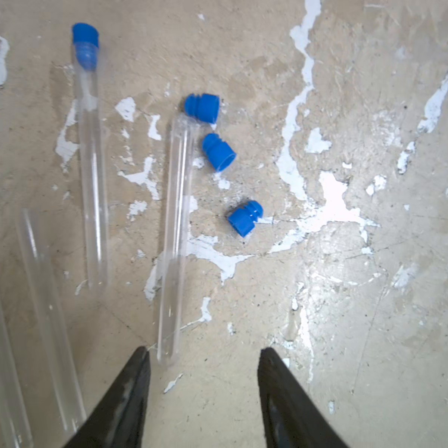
### gripper to the loose stopper near x=201, y=108 move?? left right up down fwd back
[cm]
0.2 centimeters left, 7.6 centimeters up, 10.7 centimeters forward

### Could you work out the full three-part move from my fingertips to the blue stopper near x=84, y=38 in cm?
7.8 centimeters left, 11.4 centimeters up, 13.5 centimeters forward

